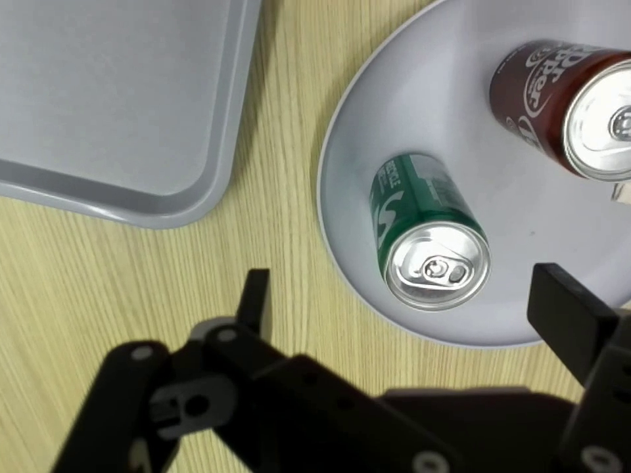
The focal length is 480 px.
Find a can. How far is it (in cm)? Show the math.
Pixel: (597, 102)
Edges: (581, 176), (598, 47)
Span in pixels = sqrt((598 - 581)^2 + (176 - 47)^2) = 130 px
True span ≈ 5.7 cm
Depth = focal length * true span / span in pixels = 480 * 5.7 / 130 = 21.0 cm
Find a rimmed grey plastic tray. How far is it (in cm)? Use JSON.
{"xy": [65, 100], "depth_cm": 31.5}
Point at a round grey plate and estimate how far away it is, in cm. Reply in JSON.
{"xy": [413, 107], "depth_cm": 31.0}
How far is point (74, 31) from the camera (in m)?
0.29
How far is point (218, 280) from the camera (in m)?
0.38
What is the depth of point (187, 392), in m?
0.10
